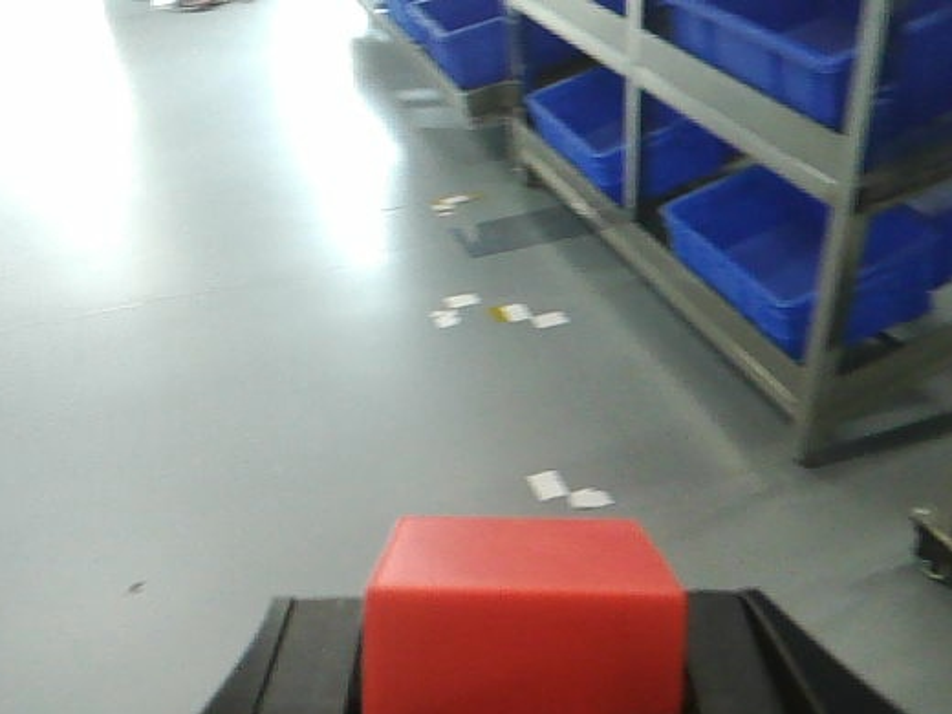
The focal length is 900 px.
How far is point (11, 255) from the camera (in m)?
2.28
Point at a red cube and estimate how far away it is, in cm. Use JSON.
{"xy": [522, 639], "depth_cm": 9.3}
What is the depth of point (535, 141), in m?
2.37
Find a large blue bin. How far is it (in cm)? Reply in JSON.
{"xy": [791, 46], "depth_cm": 128.3}
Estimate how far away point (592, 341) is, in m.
1.93
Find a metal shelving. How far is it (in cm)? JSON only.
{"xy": [824, 392], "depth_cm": 150.2}
